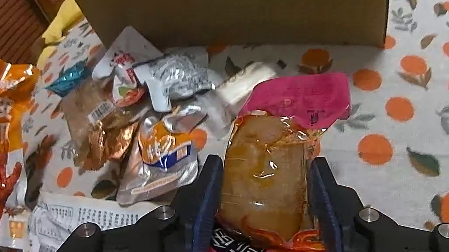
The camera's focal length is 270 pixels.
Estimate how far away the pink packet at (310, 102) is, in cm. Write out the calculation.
Actual size ≈ 5.0 cm
Opposite edges: (241, 108), (350, 99)
Size in the image = sqrt((350 - 241)^2 + (108 - 99)^2) = 109 px
Distance = focal length * actual size / size in the image = 270 * 5.0 / 109 = 12.4 cm
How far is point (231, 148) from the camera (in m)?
0.109
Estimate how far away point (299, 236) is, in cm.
8.7
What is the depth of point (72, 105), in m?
0.203
